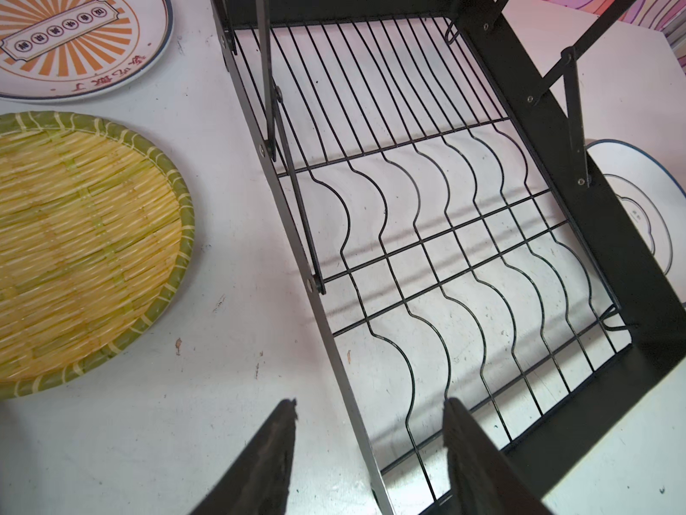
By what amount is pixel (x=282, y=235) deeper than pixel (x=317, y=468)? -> 4.2 centimetres
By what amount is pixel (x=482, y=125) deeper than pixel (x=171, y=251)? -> 9.1 centimetres
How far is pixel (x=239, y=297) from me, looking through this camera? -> 23.1 centimetres
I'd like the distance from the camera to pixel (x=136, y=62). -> 26.3 centimetres
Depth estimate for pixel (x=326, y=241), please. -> 25.0 centimetres
